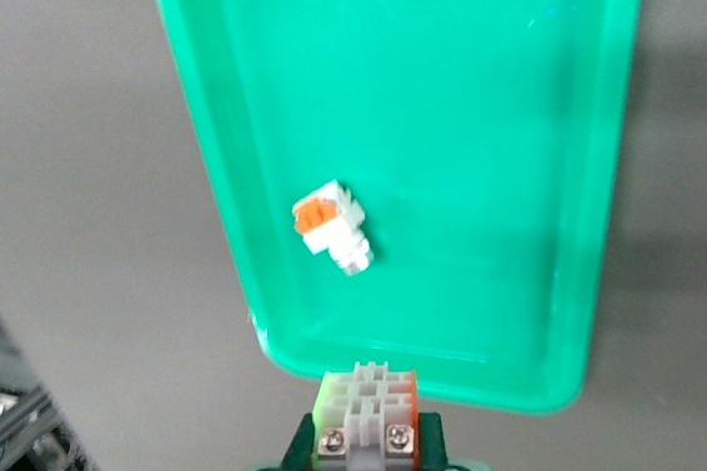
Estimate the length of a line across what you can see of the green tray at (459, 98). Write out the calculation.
Physical span ≈ 26.0 cm
Opposite edges: (215, 193), (611, 193)
Span in pixels = 611 − 215 = 396 px
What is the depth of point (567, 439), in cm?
41.4
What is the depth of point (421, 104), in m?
0.30
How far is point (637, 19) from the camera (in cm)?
24.5
